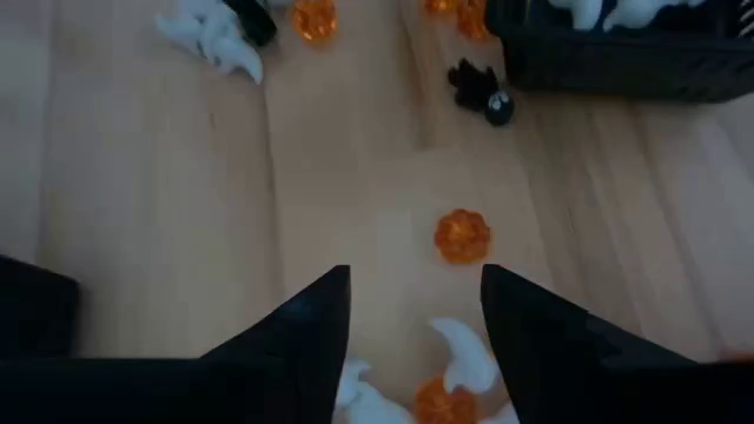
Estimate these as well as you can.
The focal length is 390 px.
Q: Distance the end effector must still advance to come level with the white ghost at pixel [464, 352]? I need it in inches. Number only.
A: 0.8
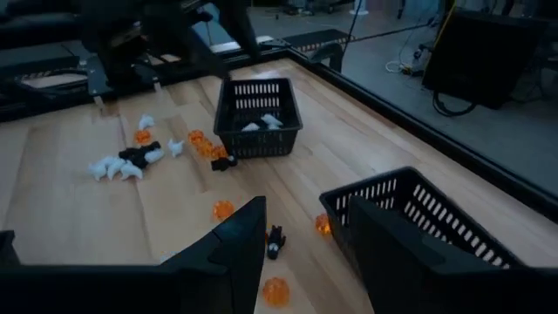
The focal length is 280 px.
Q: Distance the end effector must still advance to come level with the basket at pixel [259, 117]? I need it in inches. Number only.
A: 14.2
